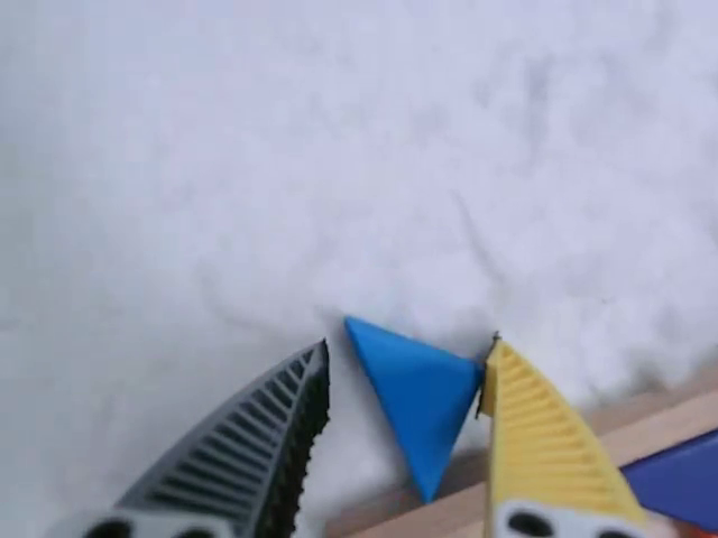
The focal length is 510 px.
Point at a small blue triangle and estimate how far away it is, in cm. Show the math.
Pixel: (419, 391)
Edges: (384, 411), (484, 365)
Apparent span = sqrt((484 - 384)^2 + (411 - 365)^2) = 110 px
Real span ≈ 2.5 cm
Distance = focal length * real span / apparent span = 510 * 2.5 / 110 = 11.6 cm
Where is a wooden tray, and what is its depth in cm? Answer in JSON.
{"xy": [674, 418], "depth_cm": 11.4}
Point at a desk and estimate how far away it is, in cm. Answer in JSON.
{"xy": [338, 168], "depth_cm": 11.3}
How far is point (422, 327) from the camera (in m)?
0.120
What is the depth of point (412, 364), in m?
0.111
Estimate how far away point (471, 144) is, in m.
0.112
